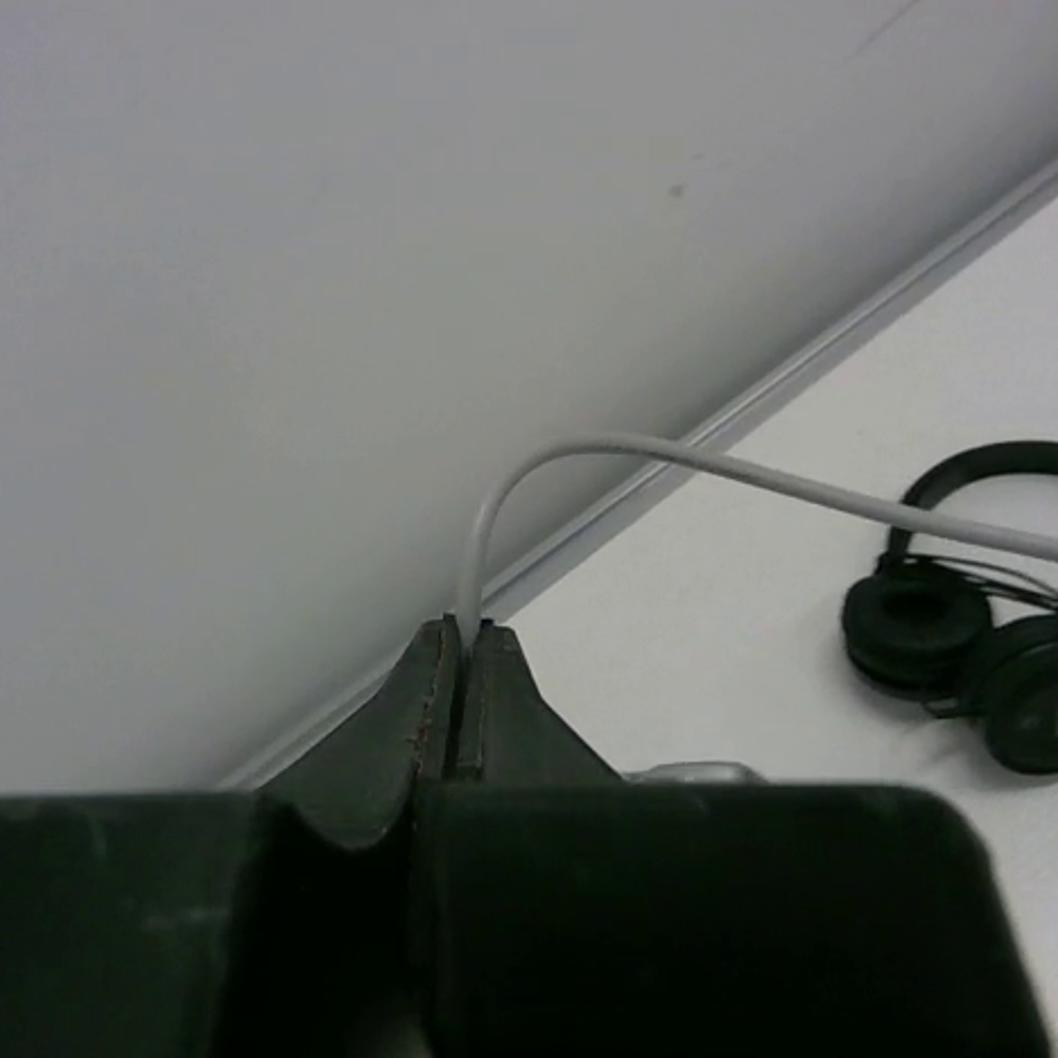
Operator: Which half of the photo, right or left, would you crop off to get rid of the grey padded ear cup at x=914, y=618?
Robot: Right.
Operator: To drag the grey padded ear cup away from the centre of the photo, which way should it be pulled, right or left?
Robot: Right.
